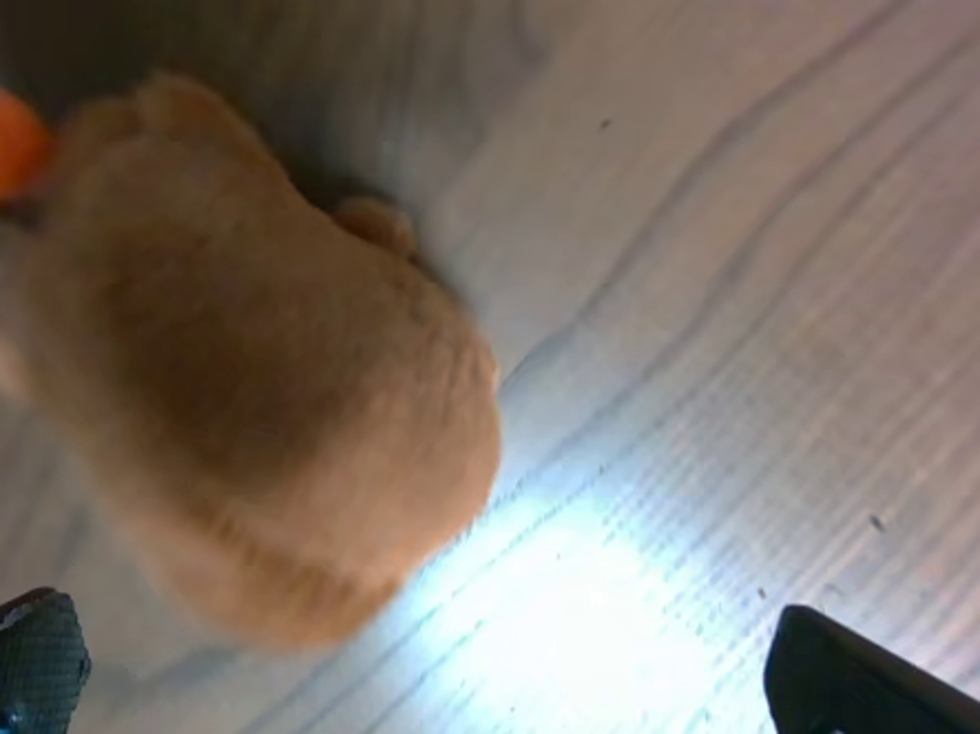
<question>alignment move for the brown plush animal seen at (251, 363)?
(A) right by 3 centimeters, then up by 2 centimeters
(B) right by 3 centimeters, then down by 2 centimeters
(C) left by 3 centimeters, then up by 2 centimeters
(D) left by 3 centimeters, then down by 2 centimeters</question>
<answer>C</answer>
<question>Along the gripper's pointing direction, how far is the fingertip plane from the brown plush animal seen at (251, 363)?
(A) 5 centimeters
(B) 10 centimeters</question>
<answer>A</answer>
